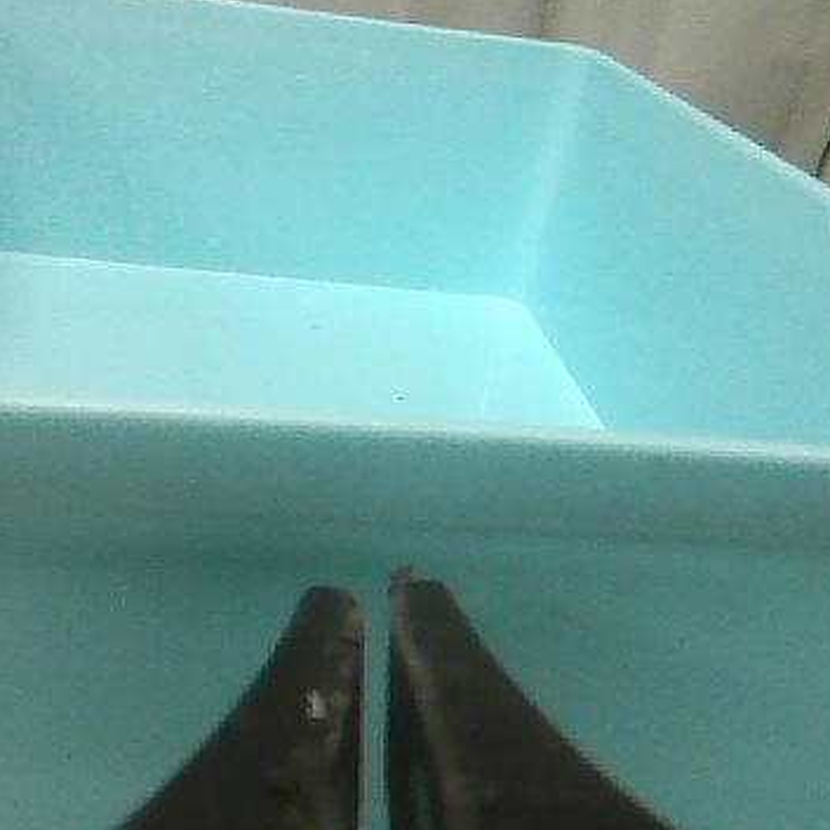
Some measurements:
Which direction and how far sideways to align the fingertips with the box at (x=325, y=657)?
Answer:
0.004 meters left.
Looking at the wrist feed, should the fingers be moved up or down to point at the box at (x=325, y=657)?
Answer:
Up.
